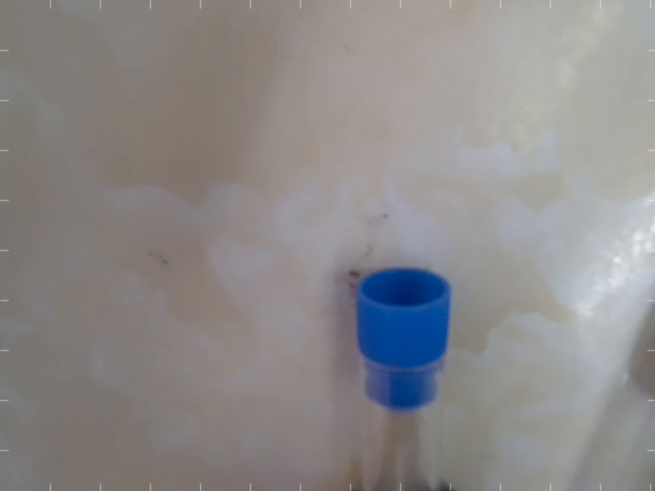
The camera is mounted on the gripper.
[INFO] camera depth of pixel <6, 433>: 0.11 metres.
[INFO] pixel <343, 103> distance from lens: 0.07 metres.
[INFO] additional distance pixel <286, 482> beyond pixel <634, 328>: 0.03 metres.
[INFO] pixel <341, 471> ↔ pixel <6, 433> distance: 0.08 metres.
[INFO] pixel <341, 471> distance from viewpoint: 0.09 metres.
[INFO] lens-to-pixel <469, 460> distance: 0.08 metres.
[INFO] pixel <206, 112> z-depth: 0.08 metres.
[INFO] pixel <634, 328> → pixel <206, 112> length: 0.08 metres.
